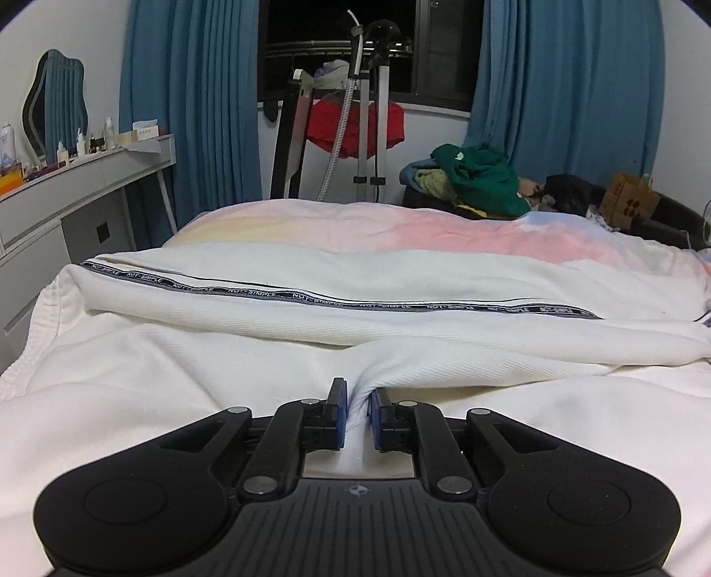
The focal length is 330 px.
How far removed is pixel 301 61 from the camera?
1750mm

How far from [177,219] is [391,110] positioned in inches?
56.30

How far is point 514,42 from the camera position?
1166 millimetres

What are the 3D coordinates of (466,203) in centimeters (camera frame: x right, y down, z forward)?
(42.4, -43.5, 127.9)

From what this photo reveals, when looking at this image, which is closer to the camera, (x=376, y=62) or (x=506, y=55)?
(x=376, y=62)

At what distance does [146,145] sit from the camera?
1.211 m

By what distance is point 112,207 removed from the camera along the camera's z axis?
1.566 metres

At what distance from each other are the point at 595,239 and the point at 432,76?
155.7 centimetres

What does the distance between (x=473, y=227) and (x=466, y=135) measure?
1342mm

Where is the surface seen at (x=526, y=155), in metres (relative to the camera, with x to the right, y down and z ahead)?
(0.893, -0.844, 1.521)

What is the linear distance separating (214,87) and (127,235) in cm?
110.4

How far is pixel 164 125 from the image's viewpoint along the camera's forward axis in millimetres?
1500

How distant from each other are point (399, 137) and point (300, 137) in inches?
18.32

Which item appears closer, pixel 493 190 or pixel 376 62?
pixel 376 62

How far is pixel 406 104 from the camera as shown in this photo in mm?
1513

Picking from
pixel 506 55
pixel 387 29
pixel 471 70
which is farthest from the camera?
pixel 471 70

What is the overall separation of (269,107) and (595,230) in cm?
173.0

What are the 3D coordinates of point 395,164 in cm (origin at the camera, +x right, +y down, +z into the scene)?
(17.1, -78.0, 166.7)

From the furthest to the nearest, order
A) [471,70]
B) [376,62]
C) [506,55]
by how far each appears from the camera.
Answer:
[471,70] → [506,55] → [376,62]

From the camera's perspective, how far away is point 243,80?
55.16 inches

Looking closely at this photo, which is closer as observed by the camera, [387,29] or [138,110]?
[387,29]

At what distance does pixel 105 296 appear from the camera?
0.241m

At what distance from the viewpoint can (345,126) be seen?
1078 millimetres
